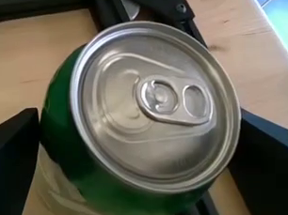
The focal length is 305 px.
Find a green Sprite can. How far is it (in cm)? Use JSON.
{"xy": [138, 129], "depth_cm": 8.8}
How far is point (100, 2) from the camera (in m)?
0.243
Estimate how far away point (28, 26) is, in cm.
23.2
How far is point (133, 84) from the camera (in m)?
0.094
